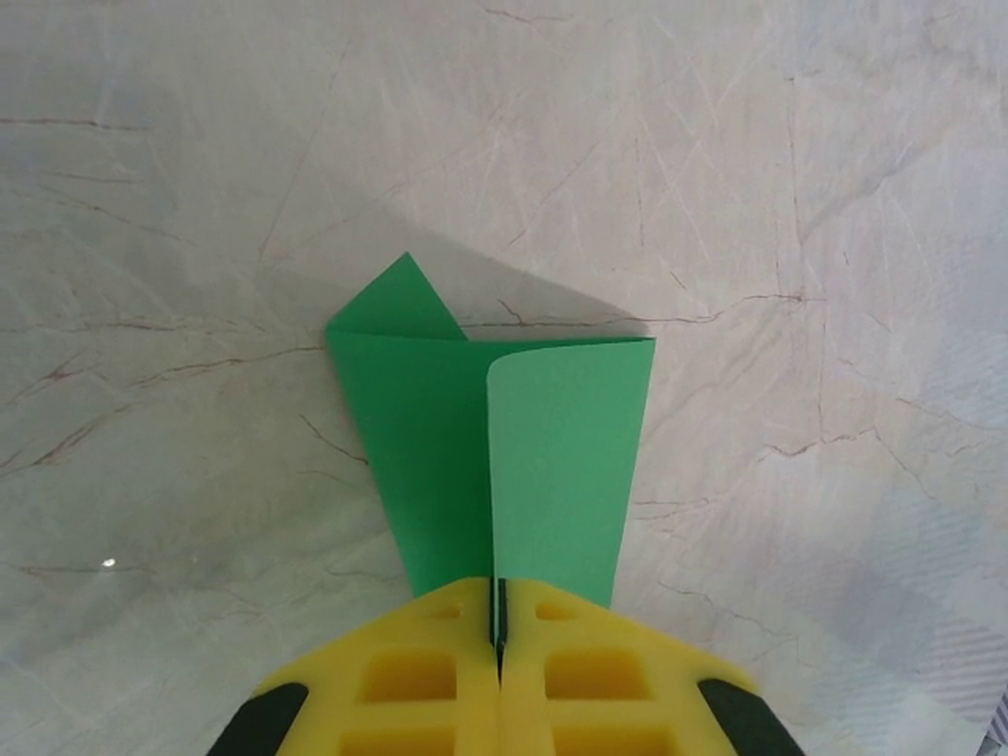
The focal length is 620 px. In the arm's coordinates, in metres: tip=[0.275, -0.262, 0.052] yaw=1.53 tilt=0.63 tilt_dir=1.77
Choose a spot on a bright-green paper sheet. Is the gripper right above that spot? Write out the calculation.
Bright-green paper sheet: at (501, 441)
Spot straight below the gripper: (399, 522)
Gap right in the image ≈ 0.024 m
Gap up in the image ≈ 0.012 m
Image right, in the arm's axes = (cos(yaw), sin(yaw)) = (cos(1.53), sin(1.53)) = (0.041, 0.999)
Image up, in the arm's axes = (-sin(yaw), cos(yaw)) = (-0.999, 0.041)
Move = gap right × image right + gap up × image up = 0.024 × (0.041, 0.999) + 0.012 × (-0.999, 0.041) = (-0.011, 0.024) m
Target = tip + move = (0.275, -0.262) + (-0.011, 0.024) = (0.264, -0.238) m
Distance to move = √((-0.011)² + 0.024²) = 0.026 m
Lined up (within 0.02 m)? 0.026 ≥ 0.02, so no
